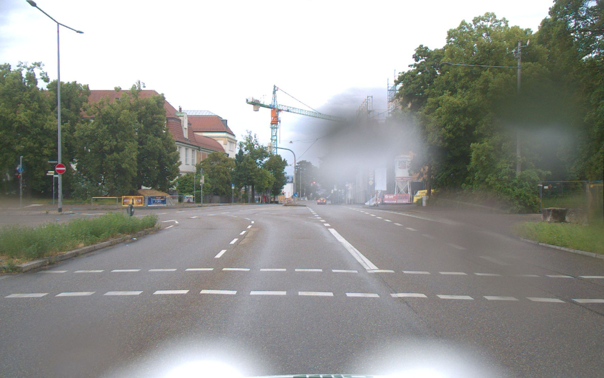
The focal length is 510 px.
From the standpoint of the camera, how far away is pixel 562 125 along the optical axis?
1986 cm

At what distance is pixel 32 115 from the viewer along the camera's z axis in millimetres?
48135

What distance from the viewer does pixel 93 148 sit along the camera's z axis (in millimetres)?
48377

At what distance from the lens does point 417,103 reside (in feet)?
162

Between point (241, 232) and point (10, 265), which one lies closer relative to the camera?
point (10, 265)

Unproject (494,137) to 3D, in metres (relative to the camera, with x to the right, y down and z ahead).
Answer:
(12.96, -3.16, 35.09)

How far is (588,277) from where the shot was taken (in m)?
9.60

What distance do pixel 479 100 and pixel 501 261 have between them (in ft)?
92.2

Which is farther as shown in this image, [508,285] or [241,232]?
[241,232]

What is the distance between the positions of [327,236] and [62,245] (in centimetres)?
818

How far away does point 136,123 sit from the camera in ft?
197

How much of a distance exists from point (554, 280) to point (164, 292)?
673 centimetres

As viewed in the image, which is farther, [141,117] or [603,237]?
[141,117]

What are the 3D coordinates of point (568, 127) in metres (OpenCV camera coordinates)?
(11.05, -2.35, 21.47)

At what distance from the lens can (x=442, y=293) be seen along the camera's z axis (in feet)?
25.4

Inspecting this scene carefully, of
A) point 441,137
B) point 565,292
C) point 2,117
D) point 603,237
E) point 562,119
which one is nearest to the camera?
point 565,292

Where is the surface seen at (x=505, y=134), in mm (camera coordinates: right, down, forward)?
(13595, -3374, 34744)

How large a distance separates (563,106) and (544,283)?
13.0m

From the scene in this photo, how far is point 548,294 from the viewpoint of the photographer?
782 centimetres

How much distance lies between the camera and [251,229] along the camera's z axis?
1971cm

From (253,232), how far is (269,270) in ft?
28.8

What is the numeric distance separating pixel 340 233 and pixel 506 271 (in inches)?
341

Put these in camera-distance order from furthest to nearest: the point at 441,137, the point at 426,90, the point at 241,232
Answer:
1. the point at 426,90
2. the point at 441,137
3. the point at 241,232
